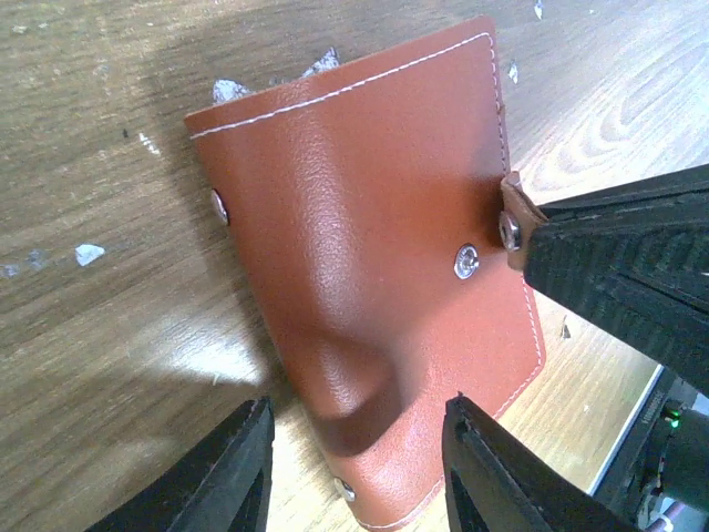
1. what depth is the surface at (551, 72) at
~15.8 cm.
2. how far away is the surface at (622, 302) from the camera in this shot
~8.6 cm.
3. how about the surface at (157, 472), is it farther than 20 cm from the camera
No.
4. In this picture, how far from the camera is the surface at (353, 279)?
~8.6 cm.
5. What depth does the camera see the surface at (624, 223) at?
~7.8 cm.
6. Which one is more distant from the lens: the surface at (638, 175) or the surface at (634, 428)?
The surface at (634, 428).
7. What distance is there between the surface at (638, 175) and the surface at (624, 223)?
~19.2 cm.
